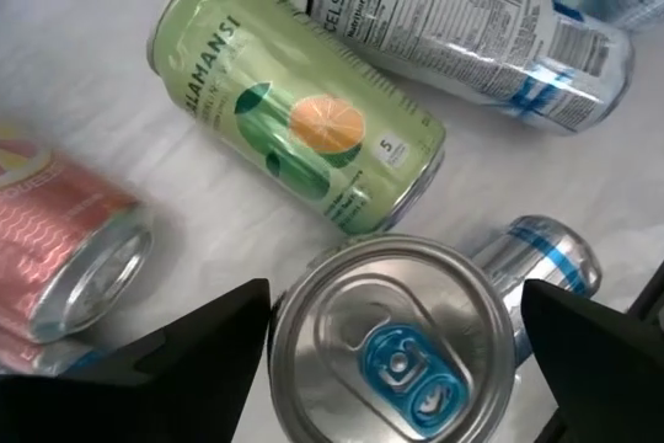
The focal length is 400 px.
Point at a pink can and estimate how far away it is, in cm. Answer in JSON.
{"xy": [35, 234], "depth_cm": 13.2}
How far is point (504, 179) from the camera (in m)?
0.239
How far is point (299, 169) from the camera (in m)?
0.159
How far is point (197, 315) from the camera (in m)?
0.080
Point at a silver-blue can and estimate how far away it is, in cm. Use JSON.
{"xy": [476, 49], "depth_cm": 18.0}
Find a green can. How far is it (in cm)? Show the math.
Position in the image: (296, 117)
Opposite edges: (248, 159), (337, 43)
Size in pixels = sqrt((337 - 248)^2 + (159 - 43)^2) = 146 px
Actual size: about 6.0 cm
Distance = focal length * actual size / size in pixels = 400 * 6.0 / 146 = 16.4 cm
